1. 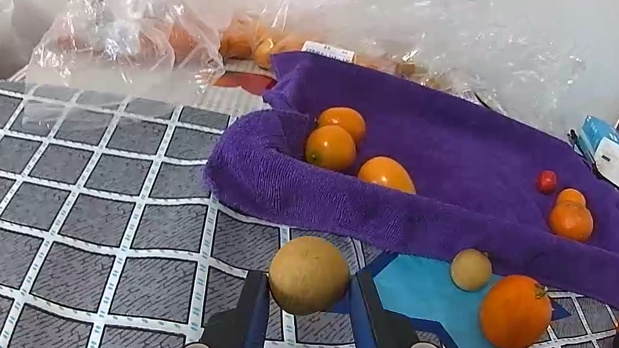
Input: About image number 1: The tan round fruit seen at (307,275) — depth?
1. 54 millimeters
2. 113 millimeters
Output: 2
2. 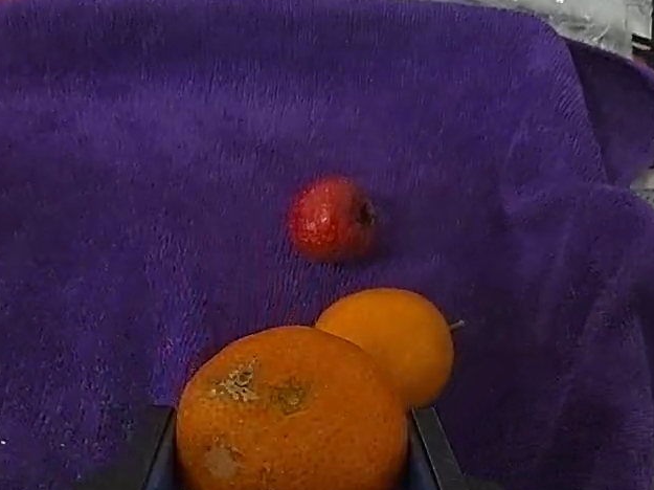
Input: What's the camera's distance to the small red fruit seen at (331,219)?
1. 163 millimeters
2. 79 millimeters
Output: 1
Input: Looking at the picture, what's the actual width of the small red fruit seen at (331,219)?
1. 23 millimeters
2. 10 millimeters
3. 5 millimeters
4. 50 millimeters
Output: 1
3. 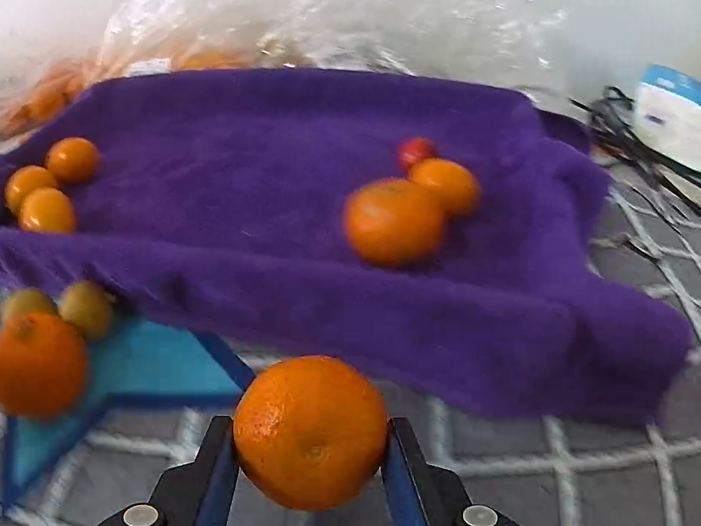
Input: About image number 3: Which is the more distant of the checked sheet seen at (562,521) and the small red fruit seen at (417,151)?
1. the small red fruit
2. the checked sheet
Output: 1
